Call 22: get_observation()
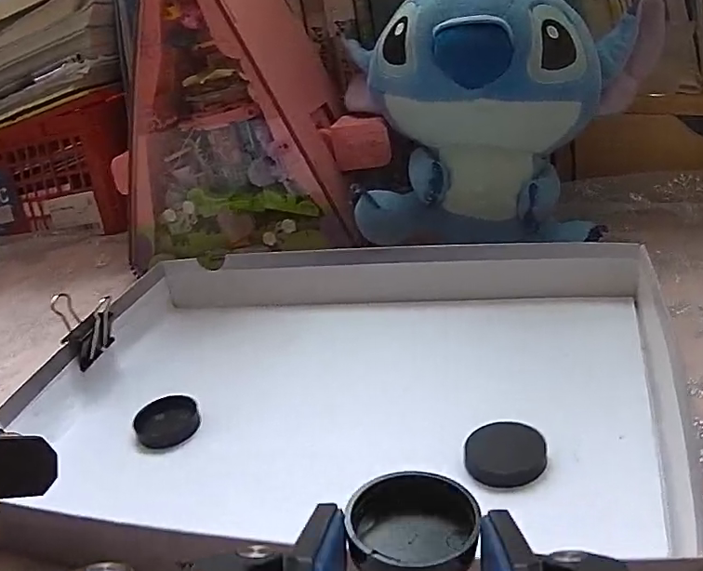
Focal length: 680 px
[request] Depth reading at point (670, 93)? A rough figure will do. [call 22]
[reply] Approx. 47 cm
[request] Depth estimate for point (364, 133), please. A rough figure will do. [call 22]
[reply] Approx. 47 cm
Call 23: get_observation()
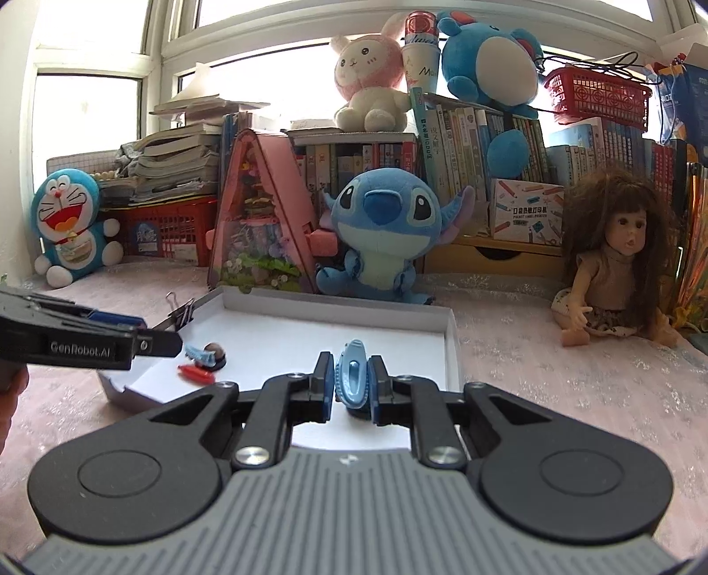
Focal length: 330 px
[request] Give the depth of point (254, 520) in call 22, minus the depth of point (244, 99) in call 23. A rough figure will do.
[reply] -31 cm
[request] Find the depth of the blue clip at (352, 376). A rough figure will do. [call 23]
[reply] Approx. 13 cm
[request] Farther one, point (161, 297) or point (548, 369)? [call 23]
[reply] Point (161, 297)
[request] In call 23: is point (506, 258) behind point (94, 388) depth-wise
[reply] Yes
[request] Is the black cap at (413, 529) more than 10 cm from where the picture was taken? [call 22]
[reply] Yes
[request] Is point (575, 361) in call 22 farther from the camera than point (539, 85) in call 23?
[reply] No
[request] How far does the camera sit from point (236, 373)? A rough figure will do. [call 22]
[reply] Approx. 36 cm
